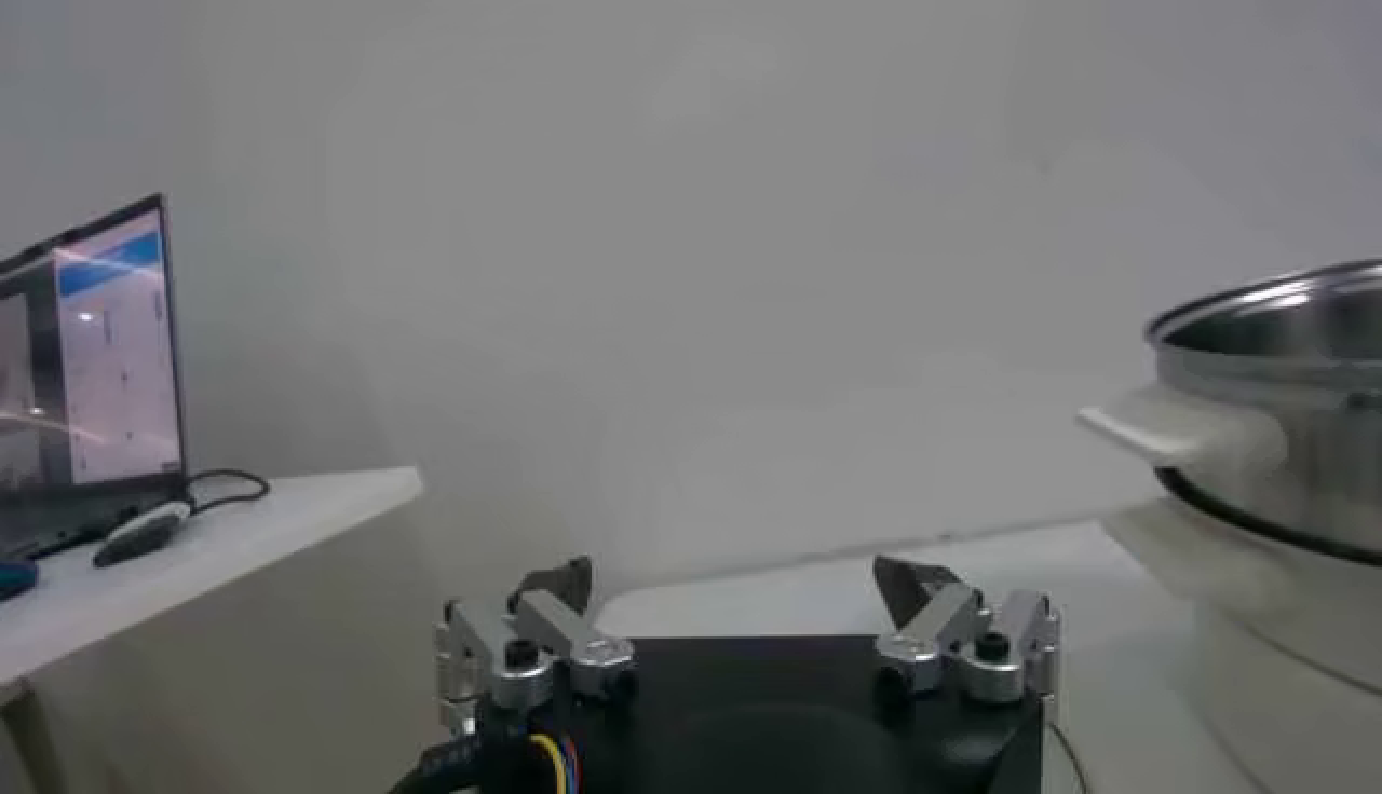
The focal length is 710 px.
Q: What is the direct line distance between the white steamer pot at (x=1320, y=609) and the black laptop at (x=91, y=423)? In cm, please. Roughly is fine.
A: 85 centimetres
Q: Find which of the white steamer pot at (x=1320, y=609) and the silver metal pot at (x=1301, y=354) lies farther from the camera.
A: the silver metal pot
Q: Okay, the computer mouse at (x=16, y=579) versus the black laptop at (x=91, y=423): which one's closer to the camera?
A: the computer mouse
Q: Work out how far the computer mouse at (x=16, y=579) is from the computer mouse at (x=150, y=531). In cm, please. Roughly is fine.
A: 6 centimetres
